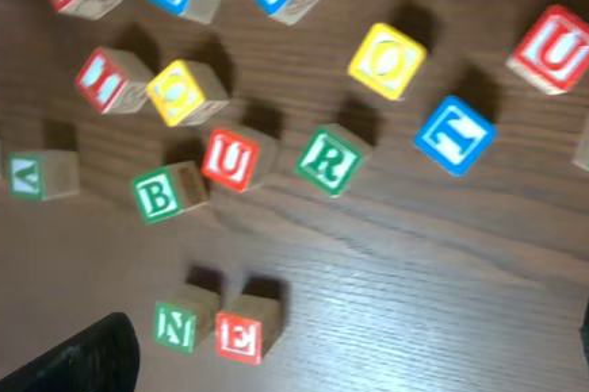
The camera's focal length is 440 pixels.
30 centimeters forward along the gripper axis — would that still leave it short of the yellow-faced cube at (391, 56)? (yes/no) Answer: no
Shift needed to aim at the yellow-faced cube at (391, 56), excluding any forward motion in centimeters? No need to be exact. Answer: 2 centimeters to the right / 3 centimeters up
